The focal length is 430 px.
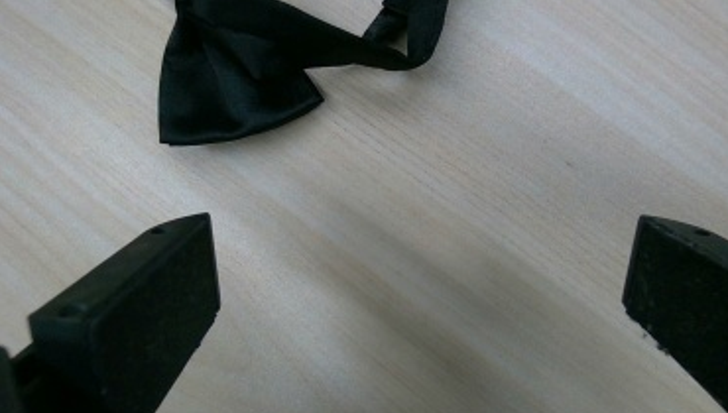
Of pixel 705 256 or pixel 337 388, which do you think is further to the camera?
pixel 337 388

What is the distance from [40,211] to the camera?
5.79 inches

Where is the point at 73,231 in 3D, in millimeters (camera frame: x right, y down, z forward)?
(-96, 8, 146)

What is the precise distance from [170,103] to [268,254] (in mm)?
54

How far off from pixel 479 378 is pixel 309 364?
0.053 metres

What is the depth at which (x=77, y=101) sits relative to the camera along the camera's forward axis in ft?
0.478

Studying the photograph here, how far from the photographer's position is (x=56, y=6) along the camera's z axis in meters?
0.147

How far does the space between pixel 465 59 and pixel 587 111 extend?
0.133ft

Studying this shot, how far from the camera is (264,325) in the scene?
139 millimetres

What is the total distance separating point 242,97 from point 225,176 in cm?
2.7

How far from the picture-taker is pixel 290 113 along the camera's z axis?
129 millimetres

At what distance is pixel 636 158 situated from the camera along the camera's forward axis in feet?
0.414

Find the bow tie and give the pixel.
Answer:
(233, 75)

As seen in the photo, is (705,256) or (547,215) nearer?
(705,256)

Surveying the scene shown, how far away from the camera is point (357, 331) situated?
0.445 feet

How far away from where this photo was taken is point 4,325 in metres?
0.149

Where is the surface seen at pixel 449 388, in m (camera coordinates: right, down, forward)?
(0.027, 0.057, 0.133)
